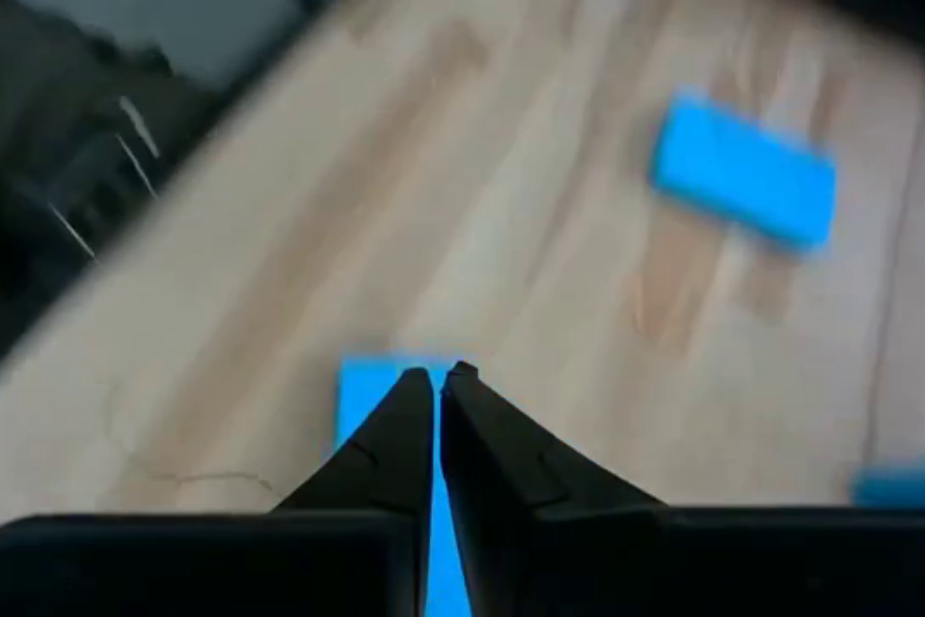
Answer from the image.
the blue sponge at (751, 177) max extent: 11 centimeters
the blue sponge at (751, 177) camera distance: 32 centimeters
